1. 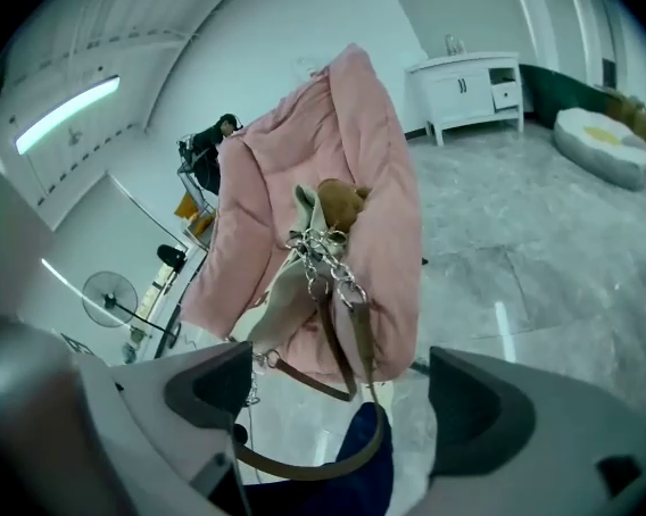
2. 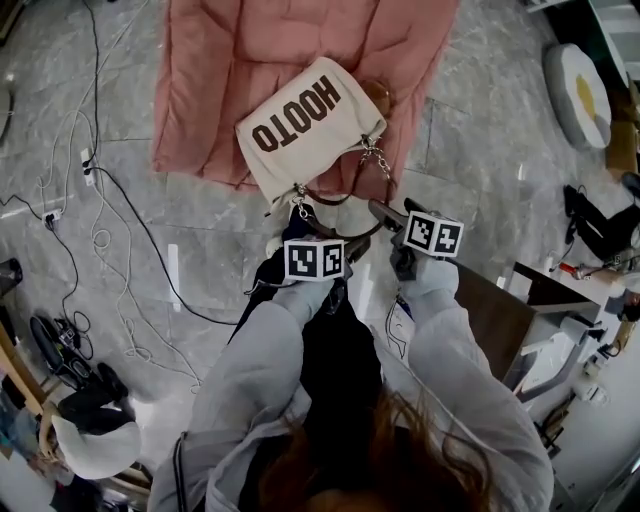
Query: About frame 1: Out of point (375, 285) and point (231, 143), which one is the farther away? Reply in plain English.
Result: The farther one is point (231, 143).
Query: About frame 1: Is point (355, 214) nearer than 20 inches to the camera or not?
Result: yes
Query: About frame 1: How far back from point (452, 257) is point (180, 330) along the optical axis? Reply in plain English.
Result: Approximately 50.0 inches.
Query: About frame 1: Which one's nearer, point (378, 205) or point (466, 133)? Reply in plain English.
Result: Point (378, 205) is nearer.
